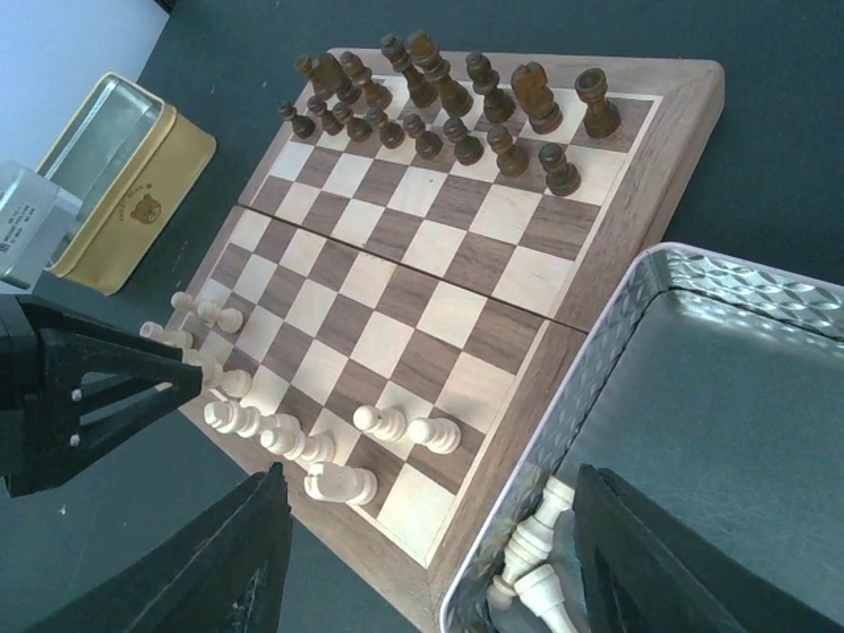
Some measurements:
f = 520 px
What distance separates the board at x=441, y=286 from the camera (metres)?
0.267 m
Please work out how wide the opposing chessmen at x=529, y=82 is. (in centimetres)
1.6 cm
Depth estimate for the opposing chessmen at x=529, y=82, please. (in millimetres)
244 mm
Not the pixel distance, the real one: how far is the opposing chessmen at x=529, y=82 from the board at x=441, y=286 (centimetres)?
10.7 cm
